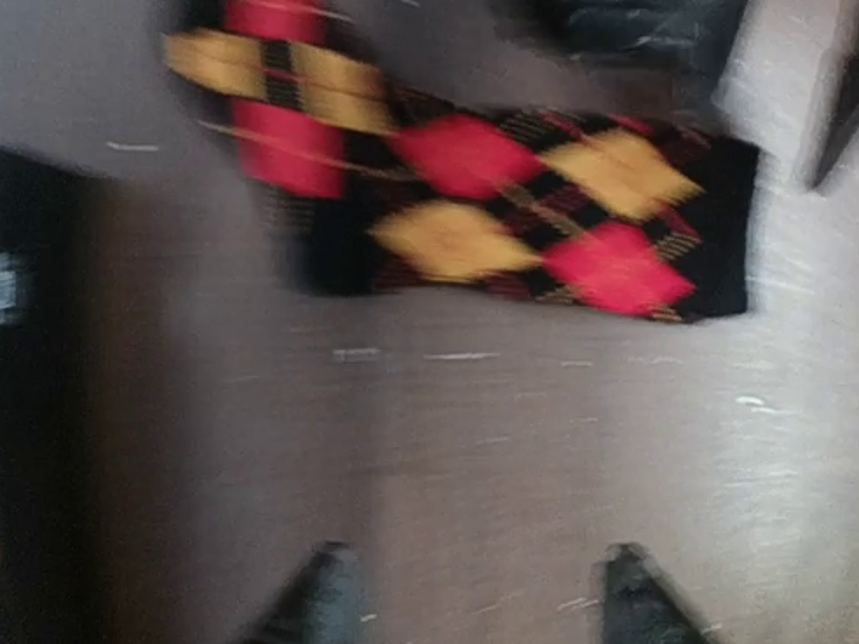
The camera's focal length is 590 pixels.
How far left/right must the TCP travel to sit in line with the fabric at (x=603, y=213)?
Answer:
Probably 4.9 centimetres to the right.
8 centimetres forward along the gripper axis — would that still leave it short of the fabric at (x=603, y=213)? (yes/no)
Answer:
Yes.
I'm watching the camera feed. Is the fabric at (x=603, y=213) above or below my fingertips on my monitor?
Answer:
The fabric at (x=603, y=213) appears above the fingertips in the shot.
